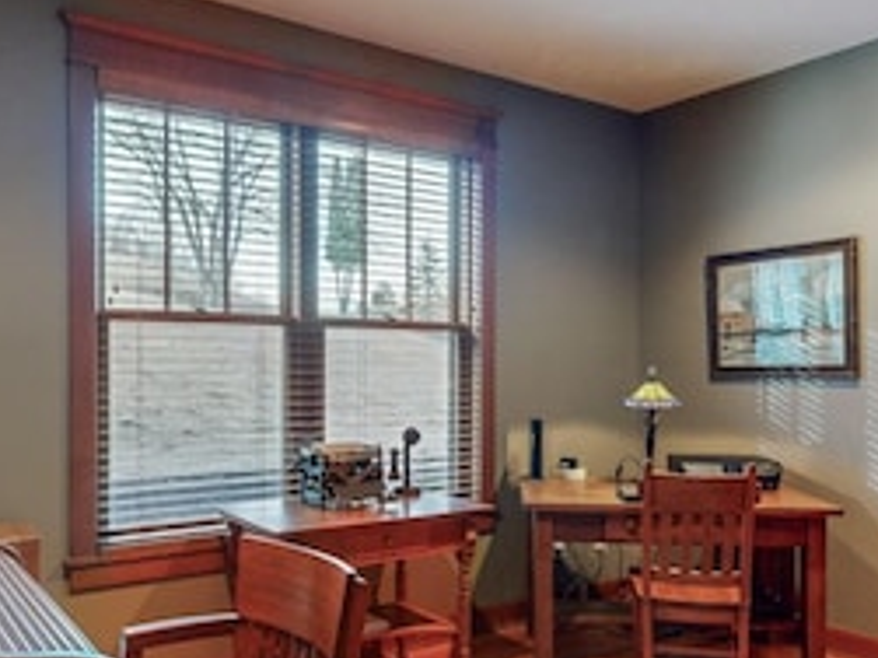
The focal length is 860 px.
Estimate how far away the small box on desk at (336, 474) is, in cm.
335.7
